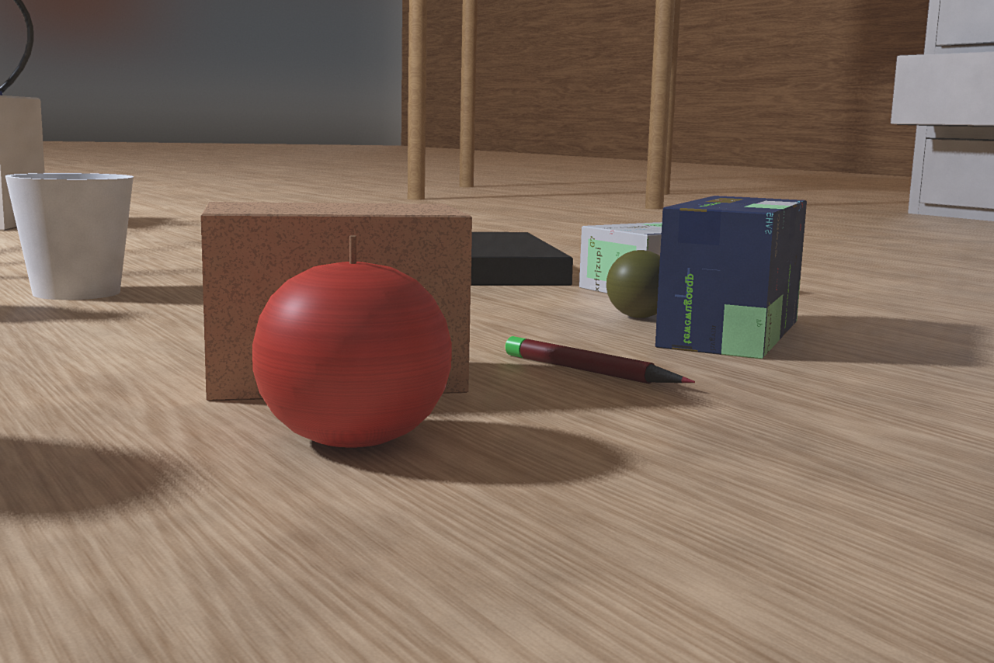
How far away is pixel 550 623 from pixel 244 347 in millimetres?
236

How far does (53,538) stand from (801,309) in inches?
21.53

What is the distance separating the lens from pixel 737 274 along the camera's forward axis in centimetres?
55.7

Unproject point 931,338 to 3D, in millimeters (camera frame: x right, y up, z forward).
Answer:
(263, -4, 632)

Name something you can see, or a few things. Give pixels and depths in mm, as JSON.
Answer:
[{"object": "pen", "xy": [592, 361], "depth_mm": 514}, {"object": "cup", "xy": [72, 231], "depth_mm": 672}]

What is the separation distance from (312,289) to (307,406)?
4.1cm

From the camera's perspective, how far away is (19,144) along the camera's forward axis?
3.632ft

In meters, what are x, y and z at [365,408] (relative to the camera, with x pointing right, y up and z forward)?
(-0.046, -0.027, 0.361)

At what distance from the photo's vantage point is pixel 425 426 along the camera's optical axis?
0.42 m

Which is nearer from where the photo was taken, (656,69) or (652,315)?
(652,315)

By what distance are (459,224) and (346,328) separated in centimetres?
11.6

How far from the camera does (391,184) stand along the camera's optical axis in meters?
2.07

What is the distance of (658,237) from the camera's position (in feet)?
2.41

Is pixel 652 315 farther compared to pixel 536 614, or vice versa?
pixel 652 315

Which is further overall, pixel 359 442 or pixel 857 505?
pixel 359 442

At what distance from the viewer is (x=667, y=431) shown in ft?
1.39

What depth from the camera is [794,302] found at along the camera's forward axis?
65.4cm

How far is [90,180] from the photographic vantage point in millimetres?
667
